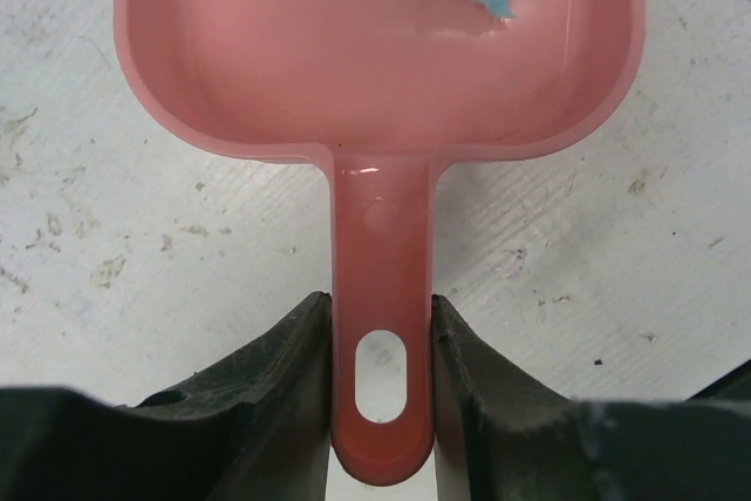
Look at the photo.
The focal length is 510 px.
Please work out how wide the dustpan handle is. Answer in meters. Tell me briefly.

About 0.024 m across.

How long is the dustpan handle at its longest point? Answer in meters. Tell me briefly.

0.079 m, roughly.

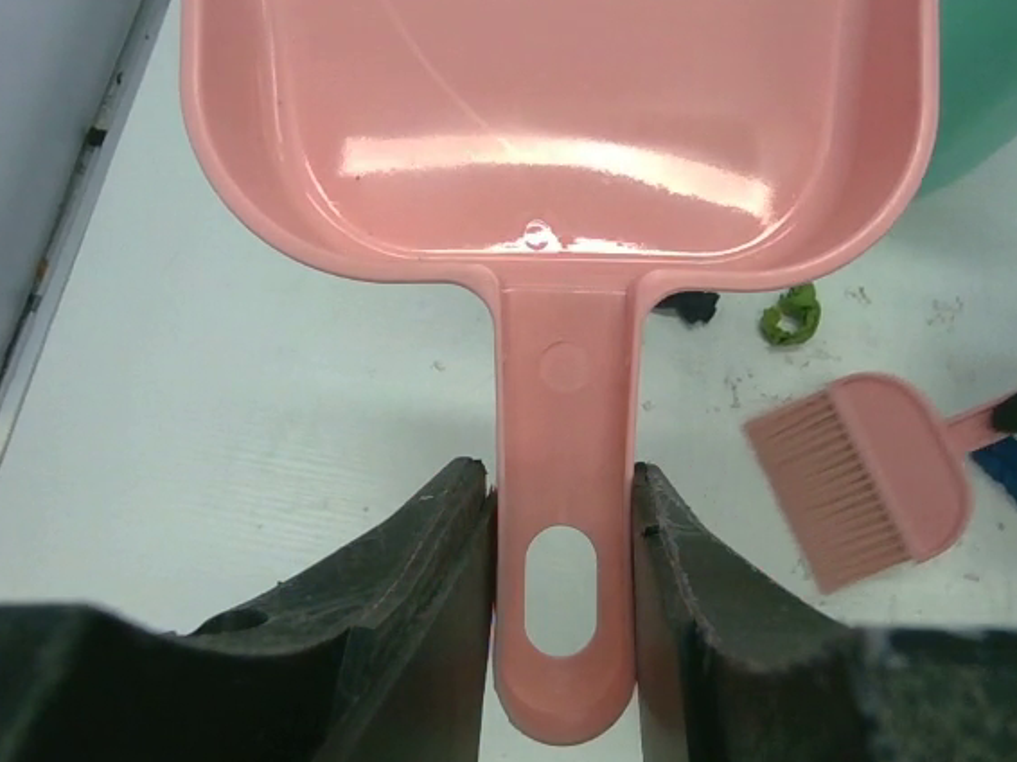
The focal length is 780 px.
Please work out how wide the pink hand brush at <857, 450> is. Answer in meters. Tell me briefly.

About 0.138 m across.

